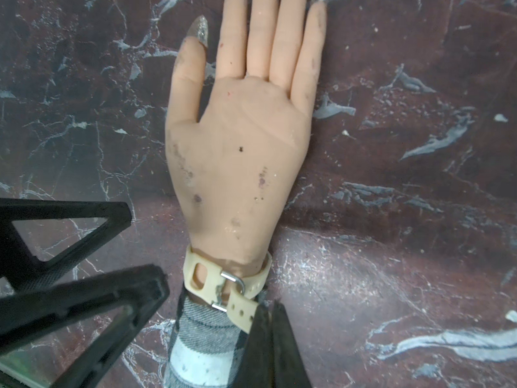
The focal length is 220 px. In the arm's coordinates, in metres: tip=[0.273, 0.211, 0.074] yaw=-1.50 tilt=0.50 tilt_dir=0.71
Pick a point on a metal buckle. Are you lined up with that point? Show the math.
Metal buckle: pixel (229, 276)
Spot straight below the gripper: (298, 261)
Offset right in the image ~ -0.029 m
Offset up in the image ~ 0.005 m (measured in the arm's xy plane; from this camera angle, the point appears below the landing spot)
Image right, in the arm's axes = (cos(yaw), sin(yaw)) = (cos(-1.50), sin(-1.50)) = (0.071, -0.997)
Image up, in the arm's axes = (-sin(yaw), cos(yaw)) = (0.997, 0.071)
Move = offset right * image right + offset up * image up = -0.029 * (0.071, -0.997) + 0.005 * (0.997, 0.071) = (0.003, 0.029) m
New position = tip + move = (0.273, 0.211) + (0.003, 0.029) = (0.276, 0.240) m
Distance to move = sqrt(0.003**2 + 0.029**2) = 0.029 m
Lined up (within 0.02 m)? 0.029 >= 0.02, so no
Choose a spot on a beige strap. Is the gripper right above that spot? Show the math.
Beige strap: pixel (240, 309)
Spot straight below the gripper: (298, 261)
Offset right in the image ~ -0.017 m
Offset up in the image ~ -0.003 m
Image right, in the arm's axes = (cos(yaw), sin(yaw)) = (cos(-1.50), sin(-1.50)) = (0.071, -0.997)
Image up, in the arm's axes = (-sin(yaw), cos(yaw)) = (0.997, 0.071)
Move = offset right * image right + offset up * image up = -0.017 * (0.071, -0.997) + (-0.003) * (0.997, 0.071) = (-0.004, 0.017) m
New position = tip + move = (0.273, 0.211) + (-0.004, 0.017) = (0.269, 0.228) m
Distance to move = sqrt((-0.004)**2 + 0.017**2) = 0.017 m
Lined up (within 0.02 m)? 0.017 < 0.02, so yes
